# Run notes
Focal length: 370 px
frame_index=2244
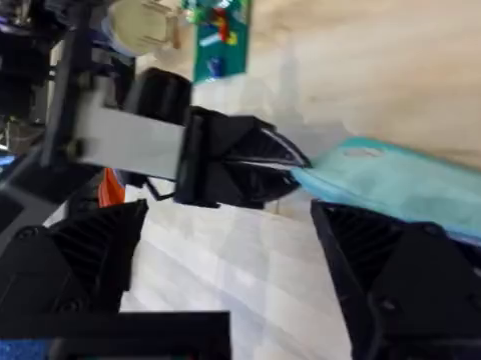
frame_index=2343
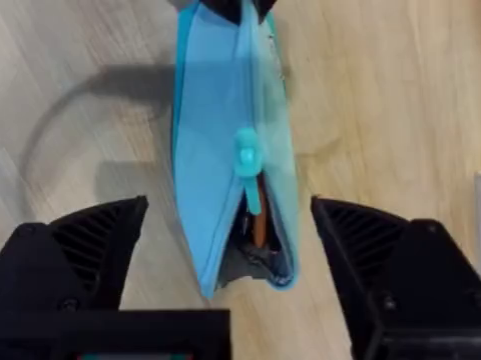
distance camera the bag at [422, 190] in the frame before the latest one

10.0 inches

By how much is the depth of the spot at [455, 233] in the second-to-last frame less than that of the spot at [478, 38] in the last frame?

5.5 inches

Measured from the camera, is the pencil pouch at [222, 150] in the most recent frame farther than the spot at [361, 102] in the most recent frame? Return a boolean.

False

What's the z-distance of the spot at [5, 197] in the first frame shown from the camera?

13.3 inches

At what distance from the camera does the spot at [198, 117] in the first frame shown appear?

14.3 inches

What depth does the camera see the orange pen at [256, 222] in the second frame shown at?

10.9 inches

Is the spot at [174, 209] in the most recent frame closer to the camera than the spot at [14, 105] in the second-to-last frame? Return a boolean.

True

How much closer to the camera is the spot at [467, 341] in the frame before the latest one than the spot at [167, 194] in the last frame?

9.0 inches

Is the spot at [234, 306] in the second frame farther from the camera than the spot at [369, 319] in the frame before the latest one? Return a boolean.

True

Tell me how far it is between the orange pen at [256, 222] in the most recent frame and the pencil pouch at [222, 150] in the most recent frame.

2.5 inches

